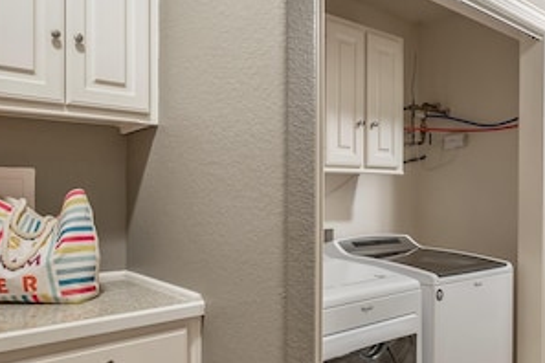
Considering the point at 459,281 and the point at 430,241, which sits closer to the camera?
the point at 459,281

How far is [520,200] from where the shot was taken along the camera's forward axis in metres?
2.41

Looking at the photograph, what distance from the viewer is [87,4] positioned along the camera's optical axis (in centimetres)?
141

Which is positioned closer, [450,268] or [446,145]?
[450,268]

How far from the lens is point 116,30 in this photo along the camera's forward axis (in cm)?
147

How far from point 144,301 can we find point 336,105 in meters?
1.46

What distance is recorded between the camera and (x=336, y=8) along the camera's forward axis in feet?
9.12

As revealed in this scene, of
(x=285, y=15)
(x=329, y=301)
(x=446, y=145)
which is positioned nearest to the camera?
(x=285, y=15)

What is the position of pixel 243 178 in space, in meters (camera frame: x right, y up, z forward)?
(-0.08, 0.00, 1.20)

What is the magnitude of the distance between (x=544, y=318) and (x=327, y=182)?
4.13 ft

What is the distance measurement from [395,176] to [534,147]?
896 mm

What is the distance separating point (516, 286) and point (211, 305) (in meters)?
1.78

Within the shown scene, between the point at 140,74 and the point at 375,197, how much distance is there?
6.05 ft

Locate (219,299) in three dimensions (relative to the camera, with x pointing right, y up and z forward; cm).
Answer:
(-16, -34, 127)

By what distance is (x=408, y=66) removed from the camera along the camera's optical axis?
329 cm

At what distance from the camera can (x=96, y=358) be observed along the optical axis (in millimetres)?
1117

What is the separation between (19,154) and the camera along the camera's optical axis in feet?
4.95

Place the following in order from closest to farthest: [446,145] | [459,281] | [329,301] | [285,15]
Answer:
[285,15] < [329,301] < [459,281] < [446,145]

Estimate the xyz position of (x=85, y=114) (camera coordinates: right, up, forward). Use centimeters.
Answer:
(-60, 21, 142)

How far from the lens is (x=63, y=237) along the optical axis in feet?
4.26

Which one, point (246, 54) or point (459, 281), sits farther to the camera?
point (459, 281)

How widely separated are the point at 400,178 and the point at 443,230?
44 cm

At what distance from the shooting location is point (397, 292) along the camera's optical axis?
1786mm
